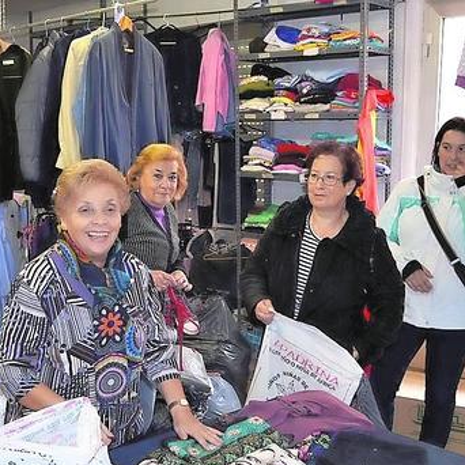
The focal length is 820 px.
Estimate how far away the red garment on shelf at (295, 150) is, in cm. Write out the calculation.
Edges: (277, 146), (310, 150)
Physical span ≈ 19.3 cm
Apparent span = sqrt((310 - 277)^2 + (150 - 146)^2) = 33 px
Depth = focal length * physical span / apparent span = 820 * 19.3 / 33 = 479.6 cm
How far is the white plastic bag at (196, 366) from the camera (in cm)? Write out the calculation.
Edges: (183, 346), (200, 392)
Physical span ≈ 17.3 cm
Apparent span = sqrt((200 - 183)^2 + (392 - 346)^2) = 49 px
Depth = focal length * physical span / apparent span = 820 * 17.3 / 49 = 289.5 cm
